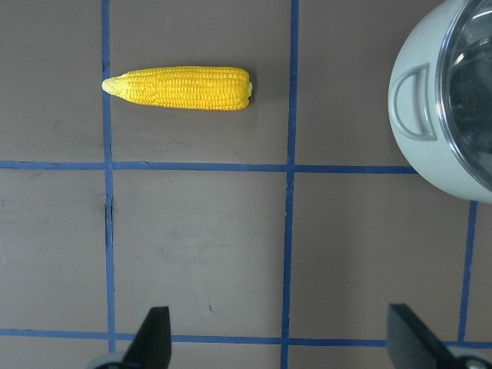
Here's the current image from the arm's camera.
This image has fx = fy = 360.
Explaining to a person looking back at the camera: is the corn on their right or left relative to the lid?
right
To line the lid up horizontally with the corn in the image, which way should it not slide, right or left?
right
